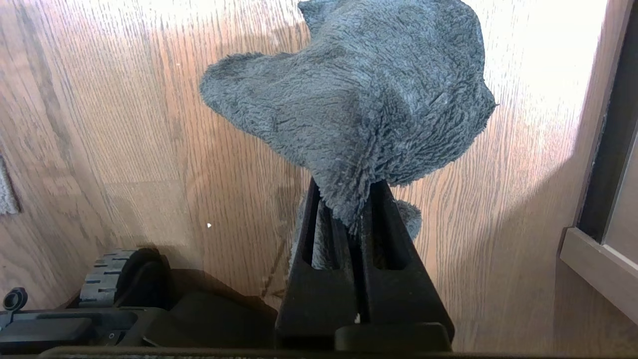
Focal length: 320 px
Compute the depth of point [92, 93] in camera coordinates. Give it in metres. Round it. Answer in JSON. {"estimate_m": 0.46}
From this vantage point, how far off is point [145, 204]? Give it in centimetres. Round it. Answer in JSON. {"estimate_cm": 52}
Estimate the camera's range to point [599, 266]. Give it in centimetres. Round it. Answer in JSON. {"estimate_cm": 45}
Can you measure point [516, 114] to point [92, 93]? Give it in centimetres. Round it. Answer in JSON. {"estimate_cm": 61}
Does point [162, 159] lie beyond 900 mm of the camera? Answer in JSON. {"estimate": false}
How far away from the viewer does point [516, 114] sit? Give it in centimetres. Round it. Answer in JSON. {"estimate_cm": 46}
